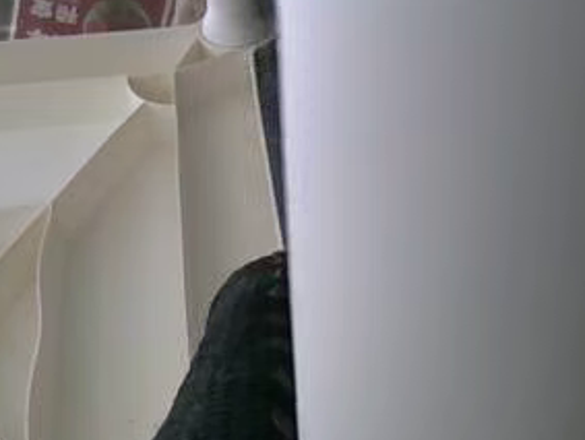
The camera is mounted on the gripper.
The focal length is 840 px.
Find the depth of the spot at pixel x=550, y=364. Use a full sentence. The camera's distance to the spot at pixel x=550, y=364 comes out to 5.5 cm.
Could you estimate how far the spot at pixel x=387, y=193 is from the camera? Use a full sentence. The range from the camera to the spot at pixel x=387, y=193 is 5.4 cm.
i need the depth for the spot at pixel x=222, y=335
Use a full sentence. In this image, the depth of the spot at pixel x=222, y=335 is roughly 7.4 cm.
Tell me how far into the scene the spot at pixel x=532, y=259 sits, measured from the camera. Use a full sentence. The spot at pixel x=532, y=259 is at a depth of 5.2 cm.
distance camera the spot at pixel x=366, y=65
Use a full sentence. The z-distance from the camera to the spot at pixel x=366, y=65 is 5.0 cm.
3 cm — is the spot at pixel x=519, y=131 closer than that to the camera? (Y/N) N
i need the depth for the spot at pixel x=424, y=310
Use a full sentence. The camera is separated from the spot at pixel x=424, y=310 by 5.7 cm.
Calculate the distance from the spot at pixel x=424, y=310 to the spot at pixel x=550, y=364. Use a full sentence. Measured in 3D, the distance from the spot at pixel x=424, y=310 to the spot at pixel x=550, y=364 is 0.9 cm.
